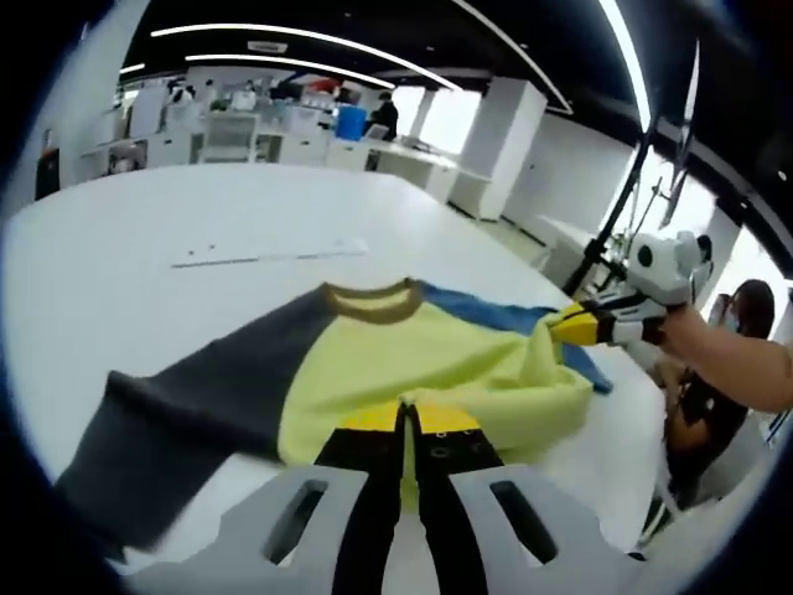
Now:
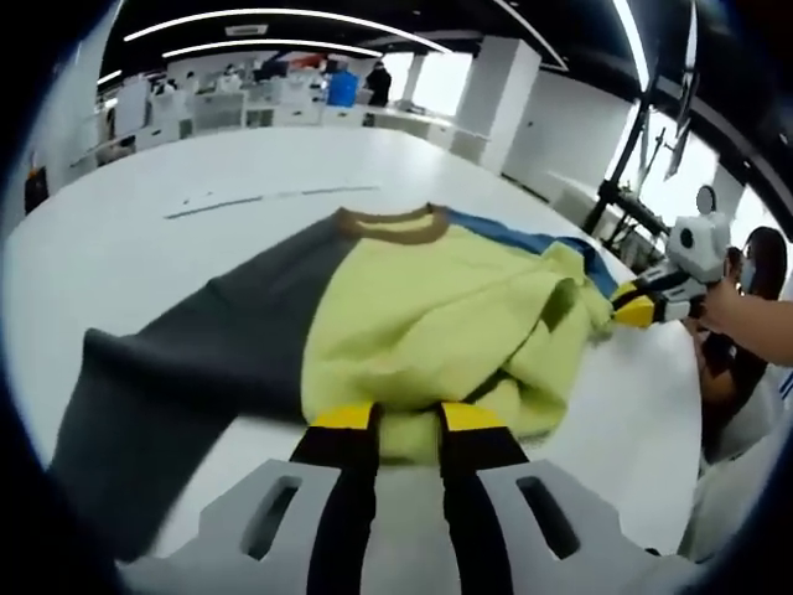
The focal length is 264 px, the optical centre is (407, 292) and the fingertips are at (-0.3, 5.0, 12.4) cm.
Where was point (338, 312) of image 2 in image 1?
[312, 384]
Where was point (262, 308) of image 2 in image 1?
[253, 373]
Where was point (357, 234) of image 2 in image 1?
[335, 311]
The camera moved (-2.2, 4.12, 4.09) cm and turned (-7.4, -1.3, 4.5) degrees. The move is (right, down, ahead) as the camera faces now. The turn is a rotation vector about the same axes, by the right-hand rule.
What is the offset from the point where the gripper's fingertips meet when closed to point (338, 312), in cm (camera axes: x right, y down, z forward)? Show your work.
Match in image 1: (312, 384)
Lens distortion: too large to triangulate
Estimated depth ≈ 15.9 cm
Right of the camera = (x − centre x) × depth ÷ focal length = (338 − 407) × 15.9 ÷ 264 = -4.2 cm
Down from the camera = (y − centre y) × depth ÷ focal length = (312 − 292) × 15.9 ÷ 264 = 1.2 cm
From the fingertips = (right, down, depth) − fingertips = (-4.2, 1.2, 15.9) − (-0.3, 5.0, 12.4) = (-3.9, -3.8, 3.5) cm
Between the fingers? no
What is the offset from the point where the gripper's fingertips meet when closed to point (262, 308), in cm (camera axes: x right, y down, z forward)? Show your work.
Match in image 1: (253, 373)
Lens distortion: too large to triangulate
Estimated depth ≈ 14.6 cm
Right of the camera ≈ -9.0 cm
Down from the camera ≈ 1.0 cm
From the fingertips = (right, down, depth) − fingertips = (-9.0, 1.0, 14.6) − (-0.3, 5.0, 12.4) = (-8.7, -4.0, 2.2) cm
Between the fingers? no
